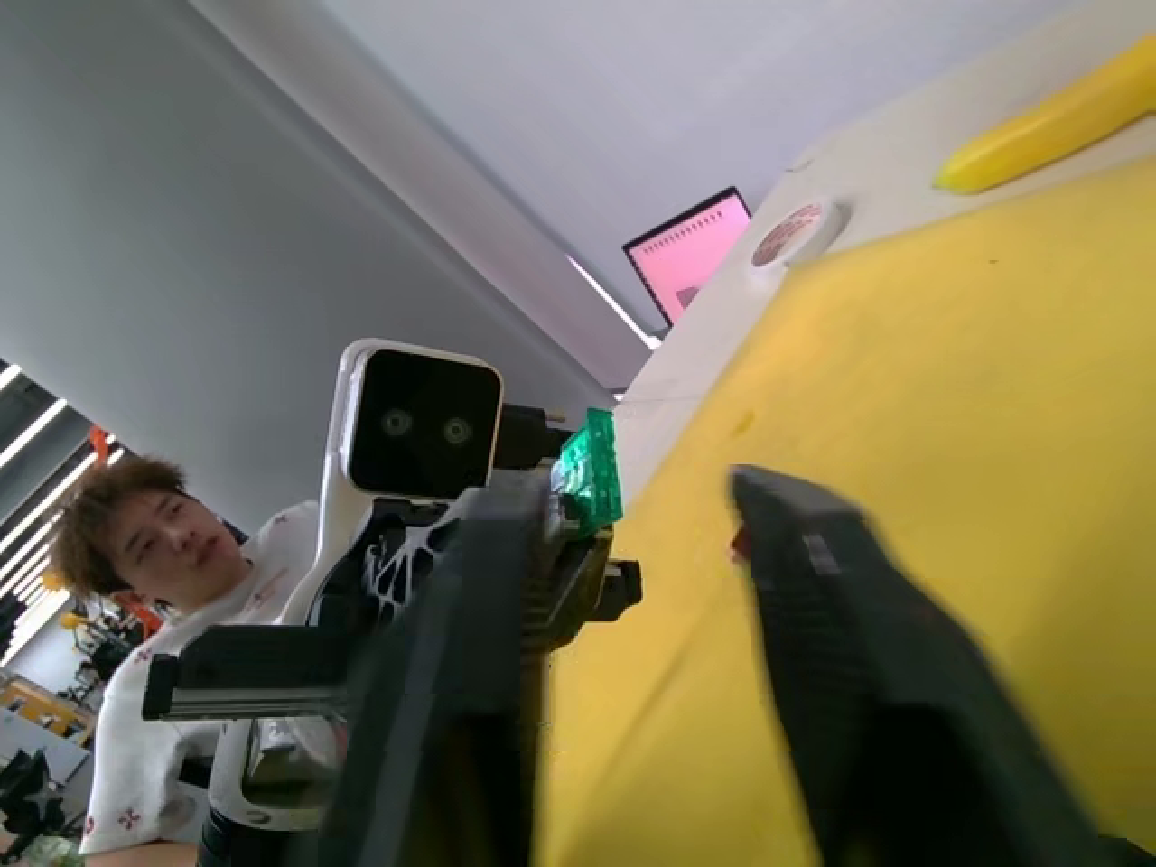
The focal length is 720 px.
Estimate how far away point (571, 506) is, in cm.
10.4
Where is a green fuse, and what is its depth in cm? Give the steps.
Pixel: (584, 474)
Edges: (580, 430), (590, 534)
Span in the image = √((590 - 580)² + (534 - 430)²) = 104 px
Real span ≈ 1.5 cm
Distance from the camera = focal length × real span / span in the image = 720 × 1.5 / 104 = 10.4 cm
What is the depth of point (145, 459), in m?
0.980
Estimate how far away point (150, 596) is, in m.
0.959
